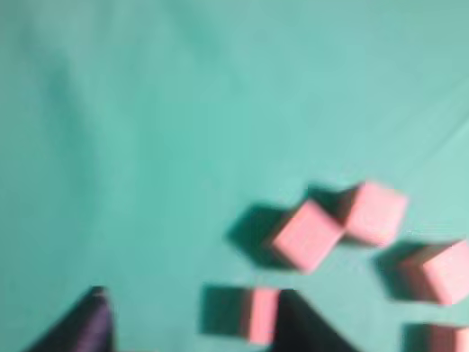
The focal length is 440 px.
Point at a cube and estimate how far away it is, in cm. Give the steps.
Location: (303, 241)
Opposite edges: (287, 261), (326, 214)
Span in the image = sqrt((326 - 287)**2 + (261 - 214)**2) = 61 px
Actual span ~ 3.6 cm
Distance = focal length * actual span / span in the image = 440 * 3.6 / 61 = 26.0 cm
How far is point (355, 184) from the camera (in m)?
0.29
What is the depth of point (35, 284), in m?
0.26
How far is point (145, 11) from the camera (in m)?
0.29
